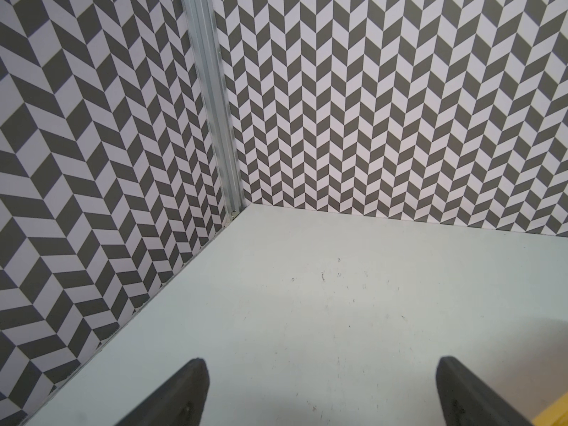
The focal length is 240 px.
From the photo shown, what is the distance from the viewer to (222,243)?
0.39 meters

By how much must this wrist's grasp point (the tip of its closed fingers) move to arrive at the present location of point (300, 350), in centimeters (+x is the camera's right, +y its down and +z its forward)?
(1.0, 7.5, 13.9)

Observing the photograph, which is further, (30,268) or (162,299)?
(162,299)

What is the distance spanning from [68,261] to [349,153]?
1.383 feet

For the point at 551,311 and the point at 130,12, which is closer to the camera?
the point at 551,311

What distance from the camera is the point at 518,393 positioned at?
7.04 inches

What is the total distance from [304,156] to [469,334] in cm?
35.9

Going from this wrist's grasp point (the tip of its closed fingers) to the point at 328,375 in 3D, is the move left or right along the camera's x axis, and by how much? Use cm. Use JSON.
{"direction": "right", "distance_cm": 3.3}

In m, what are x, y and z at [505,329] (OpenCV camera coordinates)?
(0.234, 0.115, 0.230)

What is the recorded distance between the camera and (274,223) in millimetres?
433

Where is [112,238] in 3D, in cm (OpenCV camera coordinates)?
(-21.0, 3.0, 30.9)

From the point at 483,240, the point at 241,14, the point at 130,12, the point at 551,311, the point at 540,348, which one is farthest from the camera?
the point at 241,14

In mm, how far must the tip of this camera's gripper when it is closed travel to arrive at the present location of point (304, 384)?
143

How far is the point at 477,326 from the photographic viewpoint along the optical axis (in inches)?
9.31

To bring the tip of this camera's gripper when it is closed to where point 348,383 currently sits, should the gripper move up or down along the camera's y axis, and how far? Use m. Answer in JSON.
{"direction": "down", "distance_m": 0.087}

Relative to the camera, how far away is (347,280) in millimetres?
310

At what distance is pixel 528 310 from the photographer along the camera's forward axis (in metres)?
0.25

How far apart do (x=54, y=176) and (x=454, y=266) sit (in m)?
0.48

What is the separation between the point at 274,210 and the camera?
471mm

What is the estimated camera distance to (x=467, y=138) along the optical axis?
38.0 centimetres

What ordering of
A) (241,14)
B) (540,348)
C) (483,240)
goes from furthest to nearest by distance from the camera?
(241,14)
(483,240)
(540,348)

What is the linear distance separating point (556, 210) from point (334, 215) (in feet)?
1.26

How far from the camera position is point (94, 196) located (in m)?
0.29

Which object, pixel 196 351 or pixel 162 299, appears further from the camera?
pixel 162 299

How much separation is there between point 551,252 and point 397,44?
37.7cm

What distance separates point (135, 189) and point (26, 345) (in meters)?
0.18

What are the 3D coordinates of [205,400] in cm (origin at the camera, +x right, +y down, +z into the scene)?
(-2.9, 6.4, 8.7)
